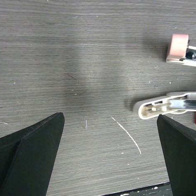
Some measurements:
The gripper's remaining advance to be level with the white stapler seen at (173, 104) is 0.050 m.
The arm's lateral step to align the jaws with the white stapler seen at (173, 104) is 0.085 m to the right.
